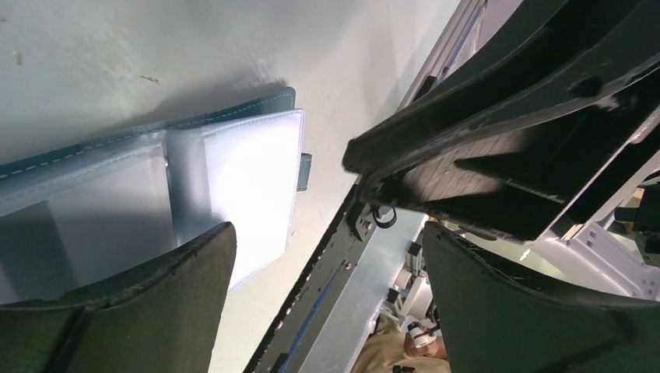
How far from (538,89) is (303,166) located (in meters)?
0.129

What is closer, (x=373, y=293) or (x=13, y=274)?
(x=13, y=274)

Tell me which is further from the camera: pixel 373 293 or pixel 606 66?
pixel 373 293

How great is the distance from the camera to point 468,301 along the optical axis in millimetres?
98

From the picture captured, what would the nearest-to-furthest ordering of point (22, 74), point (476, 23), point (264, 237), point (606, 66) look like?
1. point (22, 74)
2. point (606, 66)
3. point (264, 237)
4. point (476, 23)

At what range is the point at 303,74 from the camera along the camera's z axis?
179 mm

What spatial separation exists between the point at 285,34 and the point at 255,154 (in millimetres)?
58

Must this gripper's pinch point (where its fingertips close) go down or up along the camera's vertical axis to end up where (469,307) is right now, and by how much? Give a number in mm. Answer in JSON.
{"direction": "down", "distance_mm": 17}

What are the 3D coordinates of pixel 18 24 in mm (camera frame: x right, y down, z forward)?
(-73, -38, 77)

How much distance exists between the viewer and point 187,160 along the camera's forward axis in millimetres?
122

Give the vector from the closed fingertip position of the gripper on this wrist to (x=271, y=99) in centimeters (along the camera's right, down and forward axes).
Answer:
(-2.8, -6.1, 1.4)

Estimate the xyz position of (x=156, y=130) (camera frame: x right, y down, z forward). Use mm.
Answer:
(-62, -20, 116)

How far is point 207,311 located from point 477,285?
87 mm

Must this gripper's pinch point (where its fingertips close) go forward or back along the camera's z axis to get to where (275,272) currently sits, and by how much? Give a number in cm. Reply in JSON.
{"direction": "forward", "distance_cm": 9.5}

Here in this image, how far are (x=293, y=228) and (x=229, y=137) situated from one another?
0.119m

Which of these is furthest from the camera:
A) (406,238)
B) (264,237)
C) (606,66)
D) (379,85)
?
(406,238)

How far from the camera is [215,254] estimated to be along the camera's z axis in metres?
0.121

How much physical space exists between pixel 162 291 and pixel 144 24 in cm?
7.9

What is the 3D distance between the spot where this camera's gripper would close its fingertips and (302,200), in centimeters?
8.9

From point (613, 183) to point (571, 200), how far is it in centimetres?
2.0

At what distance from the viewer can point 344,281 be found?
398 mm

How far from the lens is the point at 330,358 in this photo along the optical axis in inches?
20.14

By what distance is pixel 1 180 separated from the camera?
0.085 m

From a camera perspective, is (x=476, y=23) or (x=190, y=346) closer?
(x=190, y=346)

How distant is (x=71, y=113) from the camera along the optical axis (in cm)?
9.3

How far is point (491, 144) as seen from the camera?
121 mm

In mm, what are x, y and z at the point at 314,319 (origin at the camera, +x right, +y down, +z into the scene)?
(-19, 141, 356)
